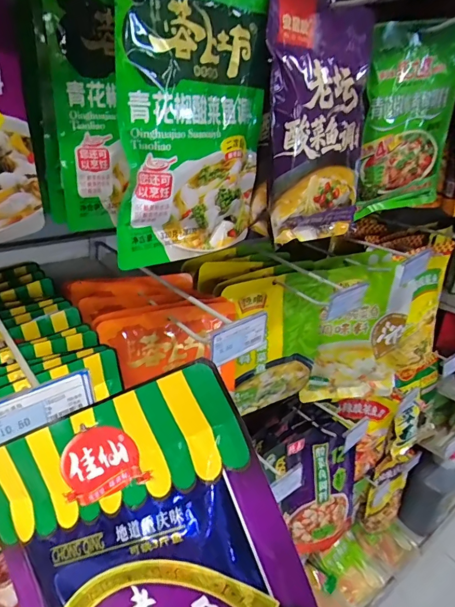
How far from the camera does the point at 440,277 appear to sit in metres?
0.926

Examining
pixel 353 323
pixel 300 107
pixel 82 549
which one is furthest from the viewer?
pixel 353 323

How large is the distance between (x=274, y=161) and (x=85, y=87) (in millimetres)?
215

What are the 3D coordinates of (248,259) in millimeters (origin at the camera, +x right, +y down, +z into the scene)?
(39, -82, 749)

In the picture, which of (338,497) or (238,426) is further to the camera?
(338,497)

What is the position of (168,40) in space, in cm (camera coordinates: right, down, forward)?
(-4.8, -21.2, 31.9)

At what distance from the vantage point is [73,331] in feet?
1.553

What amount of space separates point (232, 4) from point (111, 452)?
15.18 inches

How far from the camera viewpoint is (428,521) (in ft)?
4.805

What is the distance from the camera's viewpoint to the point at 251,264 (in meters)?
0.724

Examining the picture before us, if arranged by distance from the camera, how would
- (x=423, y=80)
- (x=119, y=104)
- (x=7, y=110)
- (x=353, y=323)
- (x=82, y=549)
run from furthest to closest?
(x=353, y=323) > (x=423, y=80) > (x=7, y=110) > (x=119, y=104) > (x=82, y=549)

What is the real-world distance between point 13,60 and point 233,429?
0.369 m

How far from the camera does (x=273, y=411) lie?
3.094 ft

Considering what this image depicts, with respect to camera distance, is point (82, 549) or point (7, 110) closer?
point (82, 549)

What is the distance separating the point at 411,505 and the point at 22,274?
1463mm

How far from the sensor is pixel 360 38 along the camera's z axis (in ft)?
1.648

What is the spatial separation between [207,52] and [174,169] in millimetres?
109

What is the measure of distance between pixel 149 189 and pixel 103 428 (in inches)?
8.36

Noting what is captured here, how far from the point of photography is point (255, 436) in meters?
0.861

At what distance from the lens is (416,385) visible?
46.11 inches

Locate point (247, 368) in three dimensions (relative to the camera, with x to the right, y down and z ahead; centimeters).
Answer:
(3.5, 11.2, 72.6)

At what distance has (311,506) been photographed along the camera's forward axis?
0.914m

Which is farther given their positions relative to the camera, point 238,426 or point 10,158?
point 10,158
